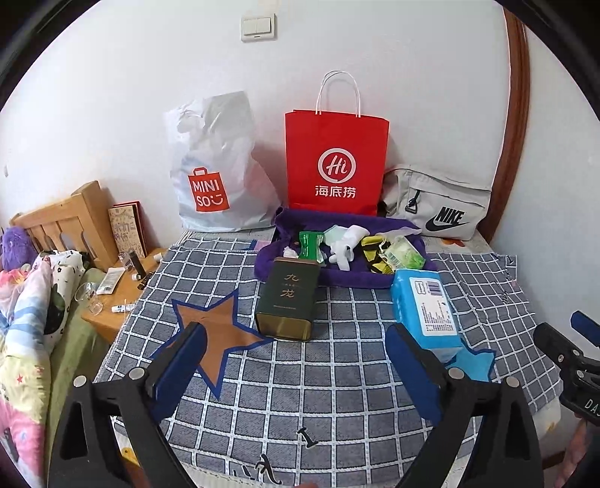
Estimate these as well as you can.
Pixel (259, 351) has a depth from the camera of 32.5 cm.
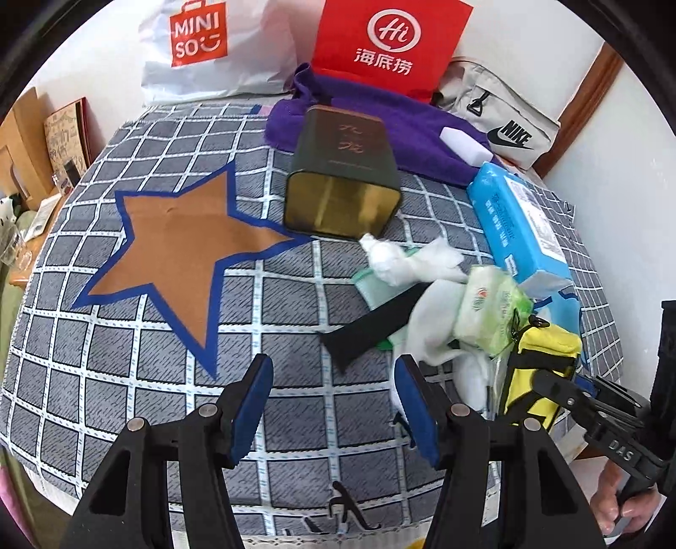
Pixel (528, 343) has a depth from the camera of 14.1 cm.
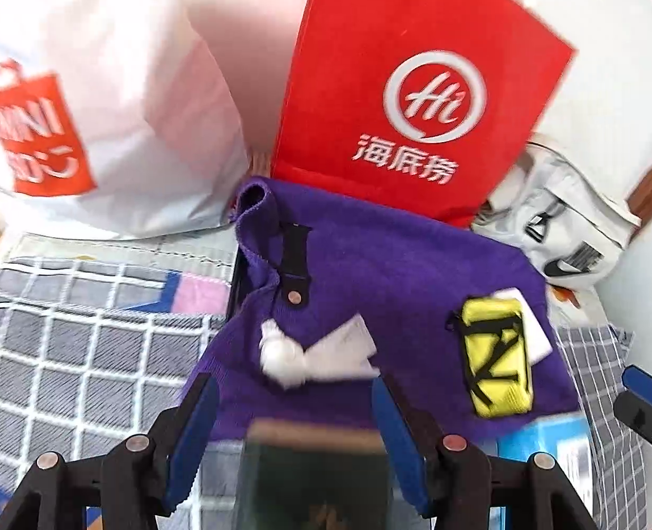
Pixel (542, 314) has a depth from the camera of 30.8 cm.
